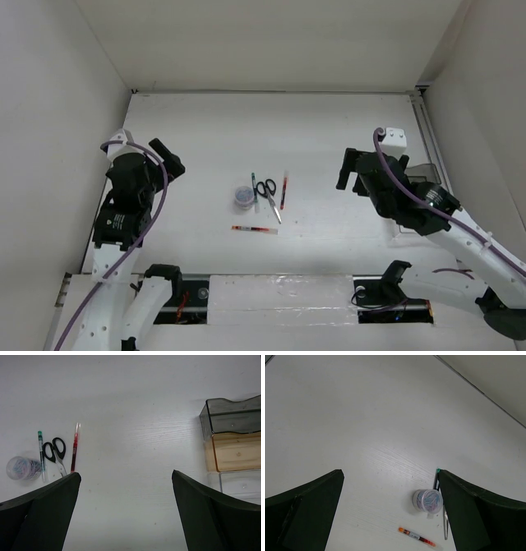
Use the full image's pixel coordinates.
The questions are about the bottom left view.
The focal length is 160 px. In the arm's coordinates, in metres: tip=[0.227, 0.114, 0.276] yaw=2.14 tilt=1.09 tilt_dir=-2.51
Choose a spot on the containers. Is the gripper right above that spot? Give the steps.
Containers: at (234, 451)
Where the gripper would land: (143, 483)
Error right in the picture ≈ 0.219 m
Error up in the picture ≈ 0.070 m
Picture right, in the arm's axes = (cos(yaw), sin(yaw)) = (cos(2.14), sin(2.14)) = (-0.539, 0.842)
Picture up, in the arm's axes = (-sin(yaw), cos(yaw)) = (-0.842, -0.539)
Move = error right · picture right + error up · picture up = 0.219 · (-0.539, 0.842) + 0.070 · (-0.842, -0.539) = (-0.177, 0.147) m
Target = tip + move = (0.227, 0.114) + (-0.177, 0.147) = (0.050, 0.261) m
Length of the move = √((-0.177)² + 0.147²) = 0.230 m
Lined up (within 0.02 m)? 0.230 ≥ 0.02, so no
